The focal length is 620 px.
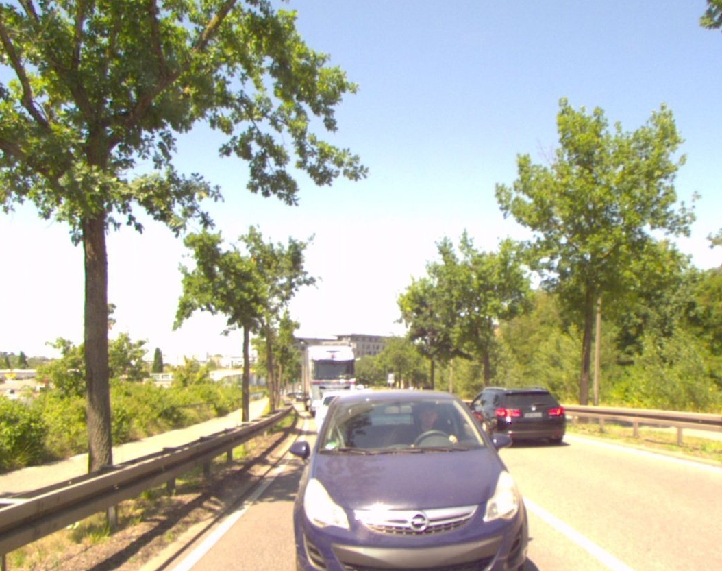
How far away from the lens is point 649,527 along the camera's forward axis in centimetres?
635

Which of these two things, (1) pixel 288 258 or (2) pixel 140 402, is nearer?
(2) pixel 140 402

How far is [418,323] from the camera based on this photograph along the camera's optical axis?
42.2 metres

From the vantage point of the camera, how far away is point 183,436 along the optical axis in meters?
20.0

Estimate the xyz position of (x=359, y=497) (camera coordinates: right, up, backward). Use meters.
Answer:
(0.00, -1.47, -4.17)

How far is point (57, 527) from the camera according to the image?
4595 mm

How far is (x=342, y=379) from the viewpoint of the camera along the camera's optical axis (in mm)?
33898

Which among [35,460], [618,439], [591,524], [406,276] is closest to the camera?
[591,524]

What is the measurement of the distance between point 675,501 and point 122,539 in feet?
22.1

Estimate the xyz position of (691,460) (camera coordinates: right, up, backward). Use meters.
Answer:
(6.11, -3.18, -10.82)

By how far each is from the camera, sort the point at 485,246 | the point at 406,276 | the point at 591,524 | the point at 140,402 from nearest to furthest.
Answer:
the point at 591,524, the point at 140,402, the point at 485,246, the point at 406,276

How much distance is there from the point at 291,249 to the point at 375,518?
27.7 meters

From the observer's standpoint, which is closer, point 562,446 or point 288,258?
point 562,446

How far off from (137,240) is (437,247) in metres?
25.9

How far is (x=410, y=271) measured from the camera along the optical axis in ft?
147

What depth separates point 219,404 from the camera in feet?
107

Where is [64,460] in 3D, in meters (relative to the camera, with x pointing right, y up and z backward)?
(-6.14, -3.65, -12.85)

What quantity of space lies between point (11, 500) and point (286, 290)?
881 inches

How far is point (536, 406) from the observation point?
531 inches

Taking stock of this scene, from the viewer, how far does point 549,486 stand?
9139mm

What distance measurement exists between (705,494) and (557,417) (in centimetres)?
451

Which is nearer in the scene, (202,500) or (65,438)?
(202,500)

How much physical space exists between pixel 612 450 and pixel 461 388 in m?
46.8
